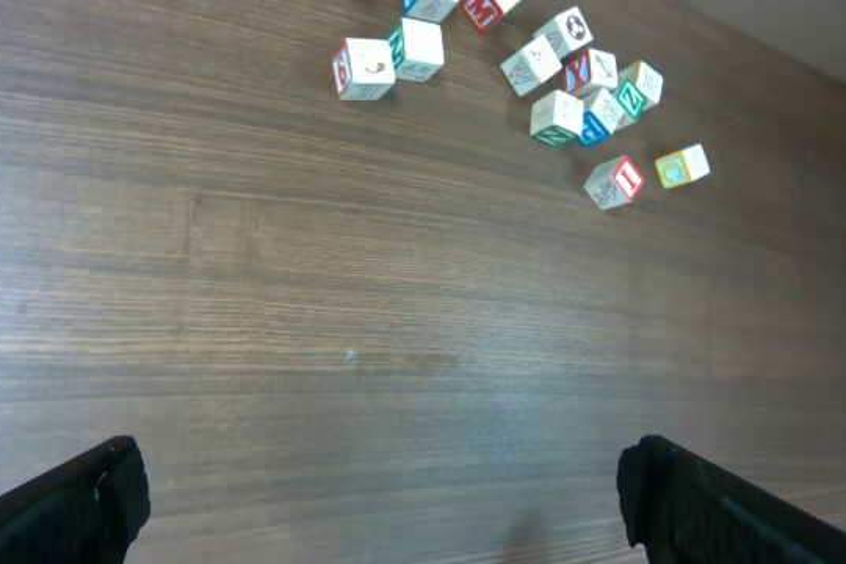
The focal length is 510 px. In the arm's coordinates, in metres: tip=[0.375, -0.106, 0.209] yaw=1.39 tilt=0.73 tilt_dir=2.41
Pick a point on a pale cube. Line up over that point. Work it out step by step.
Pale cube: at (364, 61)
Spot straight below the gripper: (227, 389)
Gap right in the image ≈ 0.072 m
Gap up in the image ≈ 0.209 m
Image right, in the arm's axes = (cos(yaw), sin(yaw)) = (cos(1.39), sin(1.39)) = (0.180, 0.984)
Image up, in the arm's axes = (-sin(yaw), cos(yaw)) = (-0.984, 0.180)
Move = gap right × image right + gap up × image up = 0.072 × (0.180, 0.984) + 0.209 × (-0.984, 0.180) = (-0.193, 0.108) m
Target = tip + move = (0.375, -0.106) + (-0.193, 0.108) = (0.182, 0.002) m
Distance to move = √((-0.193)² + 0.108²) = 0.221 m
Lined up already (within 0.02 m)? 0.221 ≥ 0.02, so no
